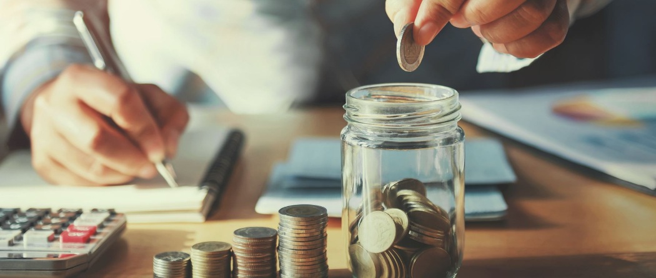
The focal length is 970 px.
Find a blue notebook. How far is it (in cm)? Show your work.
Location: (326, 177)
Opposite edges: (269, 179), (515, 179)
Apparent size = 515 - 269 = 246 px
True size ≈ 16.4 cm
Depth = focal length · true size / apparent size = 970 · 16.4 / 246 = 64.7 cm
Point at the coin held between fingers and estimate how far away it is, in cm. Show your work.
Location: (408, 49)
Opposite edges: (406, 24), (410, 70)
Apparent size = √((410 - 406)² + (70 - 24)²) = 46 px
True size ≈ 2.5 cm
Depth = focal length · true size / apparent size = 970 · 2.5 / 46 = 52.7 cm
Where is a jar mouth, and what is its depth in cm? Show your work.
Location: (402, 104)
Opposite edges: (343, 105), (459, 104)
Apparent size = √((459 - 343)² + (105 - 104)²) = 116 px
True size ≈ 6.0 cm
Depth = focal length · true size / apparent size = 970 · 6.0 / 116 = 50.2 cm
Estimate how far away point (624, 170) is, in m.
0.647
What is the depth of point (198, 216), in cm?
59.3
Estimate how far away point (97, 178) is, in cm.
63.7
